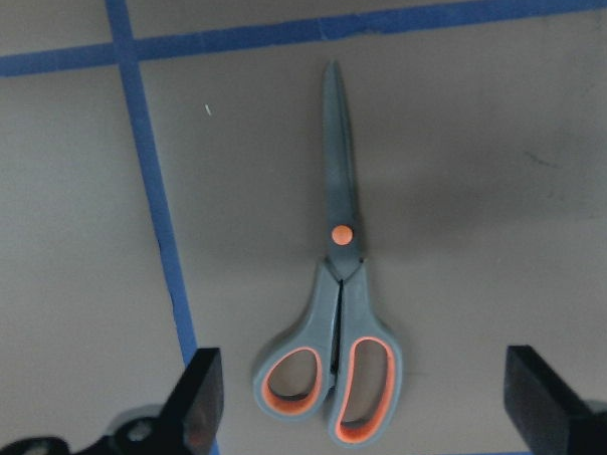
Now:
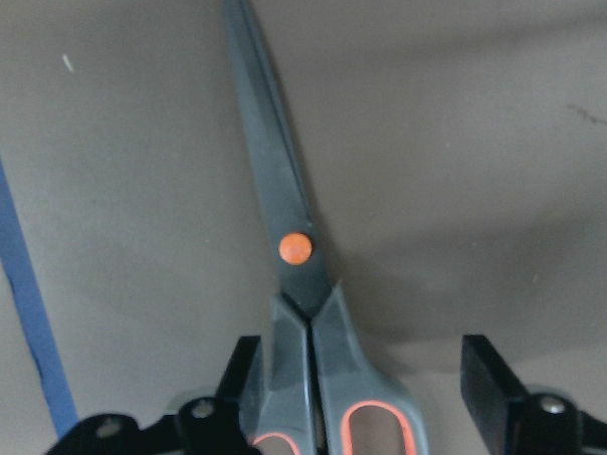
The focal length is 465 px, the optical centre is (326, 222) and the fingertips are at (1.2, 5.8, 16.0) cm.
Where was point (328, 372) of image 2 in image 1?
[348, 316]
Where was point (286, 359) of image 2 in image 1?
[324, 302]
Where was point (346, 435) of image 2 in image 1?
[352, 356]
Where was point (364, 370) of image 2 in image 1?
[371, 318]
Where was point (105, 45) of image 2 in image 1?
[233, 100]
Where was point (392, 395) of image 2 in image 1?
[385, 335]
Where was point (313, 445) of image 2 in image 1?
[330, 359]
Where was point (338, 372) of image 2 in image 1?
[354, 317]
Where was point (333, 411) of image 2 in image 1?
[346, 340]
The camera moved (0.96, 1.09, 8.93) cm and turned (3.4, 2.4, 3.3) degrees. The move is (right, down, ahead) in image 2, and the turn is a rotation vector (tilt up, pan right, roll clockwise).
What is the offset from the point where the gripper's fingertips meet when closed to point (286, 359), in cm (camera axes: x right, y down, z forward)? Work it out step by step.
Match in image 1: (324, 302)
Lens distortion: small
Without the rotation = (324, 302) rotated by (-3.4, -2.4, -3.3) degrees = (310, 331)
Disparity in y = 331 - 359 = -28 px
Pixels from centre = 331 - 222 = 109 px
Depth = (focal length * move down - pixels from centre * move ahead) / disparity = (465 * 1.09 - 109 * 8.93) / (-28) = (506.85 - 973.37) / (-28) = -466.52 / (-28) = 16.7 cm
Right of the camera = (x - centre x) * depth / focal length = (286 - 326) * 16.7 / 465 = -1.4 cm
Down from the camera = (y - centre y) * depth / focal length = (359 - 222) * 16.7 / 465 = 4.9 cm
From the fingertips = (right, down, depth) - fingertips = (-1.4, 4.9, 16.7) - (1.2, 5.8, 16.0) = (-2.6, -0.9, 0.7) cm
Between the fingers? maybe
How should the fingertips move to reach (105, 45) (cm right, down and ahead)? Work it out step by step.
Match in image 1: (233, 100)
Lens distortion: small
Without the rotation = (233, 100) rotated by (-3.4, -2.4, -3.3) degrees = (208, 134)
Disparity in x = 208 - 105 = 103 px
Pixels from centre = 208 - 326 = -118 px
Depth = (focal length * move right - pixels from centre * move ahead) / disparity = (465 * 0.96 - (-118) * 8.93) / 103 = (446.4 - (-1053.74)) / 103 = 1500.14 / 103 = 14.6 cm
Right of the camera = (x - centre x) * depth / focal length = (105 - 326) * 14.6 / 465 = -6.9 cm
Down from the camera = (y - centre y) * depth / focal length = (45 - 222) * 14.6 / 465 = -5.6 cm
From the fingertips = (right, down, depth) - fingertips = (-6.9, -5.6, 14.6) - (1.2, 5.8, 16.0) = (-8.1, -11.4, -1.4) cm
Between the fingers? no
